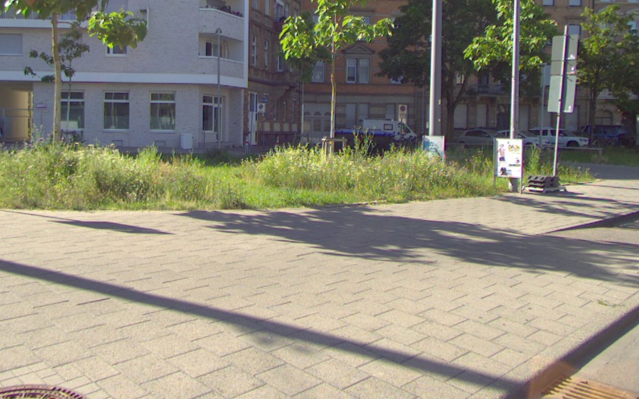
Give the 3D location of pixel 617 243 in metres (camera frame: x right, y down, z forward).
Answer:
(3.86, 0.52, 8.40)

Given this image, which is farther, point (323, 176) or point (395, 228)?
point (323, 176)

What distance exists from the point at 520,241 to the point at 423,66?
2772 centimetres

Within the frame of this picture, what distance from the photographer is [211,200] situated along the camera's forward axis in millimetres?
9470

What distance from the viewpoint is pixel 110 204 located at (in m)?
8.61

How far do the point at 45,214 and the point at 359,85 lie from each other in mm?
44555

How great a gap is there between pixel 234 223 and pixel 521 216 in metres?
5.14

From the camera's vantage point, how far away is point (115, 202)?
29.5 feet

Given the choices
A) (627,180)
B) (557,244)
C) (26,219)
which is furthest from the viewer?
(627,180)

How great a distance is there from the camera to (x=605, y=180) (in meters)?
18.3

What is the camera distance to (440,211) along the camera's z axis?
10190mm

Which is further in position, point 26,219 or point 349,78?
point 349,78

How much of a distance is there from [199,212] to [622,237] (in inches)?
238

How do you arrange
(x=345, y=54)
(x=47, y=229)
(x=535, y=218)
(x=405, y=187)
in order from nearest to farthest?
(x=47, y=229)
(x=535, y=218)
(x=405, y=187)
(x=345, y=54)

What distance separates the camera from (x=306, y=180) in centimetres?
1253

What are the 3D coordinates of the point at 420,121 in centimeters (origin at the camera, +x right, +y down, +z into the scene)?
(870, -673, 5197)

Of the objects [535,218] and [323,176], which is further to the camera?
[323,176]

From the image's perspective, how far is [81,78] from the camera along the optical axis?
1239 inches

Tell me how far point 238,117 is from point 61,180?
28.1m

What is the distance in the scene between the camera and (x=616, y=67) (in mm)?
39064

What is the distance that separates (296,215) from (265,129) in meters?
32.6

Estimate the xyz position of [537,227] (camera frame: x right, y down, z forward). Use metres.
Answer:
(3.27, 0.37, 9.49)

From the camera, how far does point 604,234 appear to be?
9.22m
